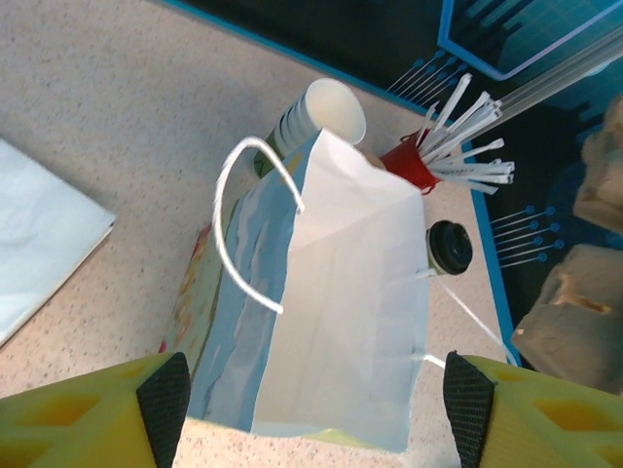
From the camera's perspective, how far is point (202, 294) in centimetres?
37.5

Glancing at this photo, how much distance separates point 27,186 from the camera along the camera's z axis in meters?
0.34

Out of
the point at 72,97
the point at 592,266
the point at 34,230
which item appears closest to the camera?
the point at 592,266

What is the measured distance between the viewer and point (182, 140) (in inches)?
20.32

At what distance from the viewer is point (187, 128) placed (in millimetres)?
527

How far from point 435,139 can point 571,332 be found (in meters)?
0.53

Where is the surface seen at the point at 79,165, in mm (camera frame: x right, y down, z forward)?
(-268, -79, 434)

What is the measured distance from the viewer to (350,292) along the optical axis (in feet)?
1.18

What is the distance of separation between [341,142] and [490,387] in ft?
0.80

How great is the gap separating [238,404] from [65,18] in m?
0.53

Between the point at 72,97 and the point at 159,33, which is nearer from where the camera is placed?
the point at 72,97

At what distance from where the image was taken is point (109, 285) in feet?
1.36

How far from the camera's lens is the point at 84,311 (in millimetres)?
393

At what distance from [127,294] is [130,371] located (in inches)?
15.14

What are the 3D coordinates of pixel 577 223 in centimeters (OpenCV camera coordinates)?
(53.9, -2.0, 75.9)

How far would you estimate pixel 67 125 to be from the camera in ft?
1.44

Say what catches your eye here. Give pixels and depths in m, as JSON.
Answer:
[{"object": "black lid", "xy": [451, 248], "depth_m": 0.578}]

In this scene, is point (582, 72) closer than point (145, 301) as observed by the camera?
No
